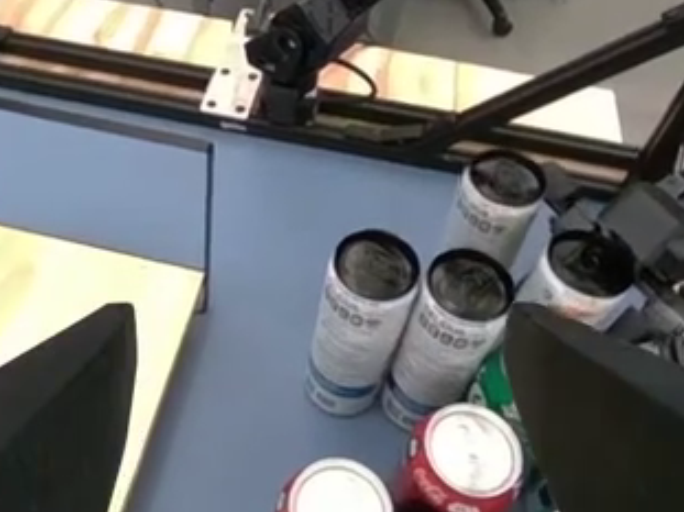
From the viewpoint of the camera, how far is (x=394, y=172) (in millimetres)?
728

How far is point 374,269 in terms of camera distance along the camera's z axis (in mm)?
451

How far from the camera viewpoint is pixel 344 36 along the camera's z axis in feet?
2.107

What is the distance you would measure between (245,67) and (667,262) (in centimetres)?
48.0

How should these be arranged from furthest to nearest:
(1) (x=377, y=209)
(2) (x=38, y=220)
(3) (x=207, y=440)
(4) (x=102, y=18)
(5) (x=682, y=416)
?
(4) (x=102, y=18) → (1) (x=377, y=209) → (2) (x=38, y=220) → (3) (x=207, y=440) → (5) (x=682, y=416)

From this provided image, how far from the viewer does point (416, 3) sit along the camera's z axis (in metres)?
2.337

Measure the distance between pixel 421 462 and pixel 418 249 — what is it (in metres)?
0.279

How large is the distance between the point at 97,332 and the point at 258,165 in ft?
2.041

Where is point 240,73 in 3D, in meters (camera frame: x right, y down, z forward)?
(-0.110, -0.196, 0.749)

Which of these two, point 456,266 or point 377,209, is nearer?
point 456,266

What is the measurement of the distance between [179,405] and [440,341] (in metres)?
0.205

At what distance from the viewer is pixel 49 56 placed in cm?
73.3

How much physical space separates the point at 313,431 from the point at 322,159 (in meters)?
0.296

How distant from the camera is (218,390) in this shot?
54.4 cm

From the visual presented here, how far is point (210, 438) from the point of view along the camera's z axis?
51.8 cm

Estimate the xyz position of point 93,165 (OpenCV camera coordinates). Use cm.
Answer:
(-24.2, -8.7, 66.5)

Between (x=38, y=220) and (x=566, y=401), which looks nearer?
(x=566, y=401)

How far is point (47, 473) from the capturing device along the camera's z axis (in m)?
0.071

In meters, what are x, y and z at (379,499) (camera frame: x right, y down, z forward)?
(0.018, 0.128, 0.388)

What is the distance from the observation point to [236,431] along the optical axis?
1.720ft

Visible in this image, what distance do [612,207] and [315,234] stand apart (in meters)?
0.275

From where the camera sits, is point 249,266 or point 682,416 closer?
point 682,416

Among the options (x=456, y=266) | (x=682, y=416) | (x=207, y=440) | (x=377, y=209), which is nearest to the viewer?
(x=682, y=416)
